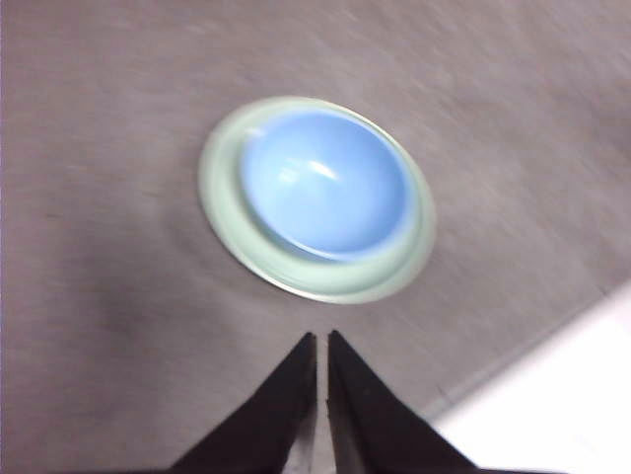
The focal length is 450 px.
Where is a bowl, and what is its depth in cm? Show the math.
Position in the image: (325, 182)
Endpoints: (242, 154), (409, 213)
Size in pixels = √((409 - 242)² + (213 - 154)²) = 177 px
Actual size ≈ 15.0 cm
Distance from the camera = focal length · actual size / size in pixels = 450 · 15.0 / 177 = 38.1 cm
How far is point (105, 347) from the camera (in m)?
0.311
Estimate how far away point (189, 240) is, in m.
0.363
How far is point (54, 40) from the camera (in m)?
0.416
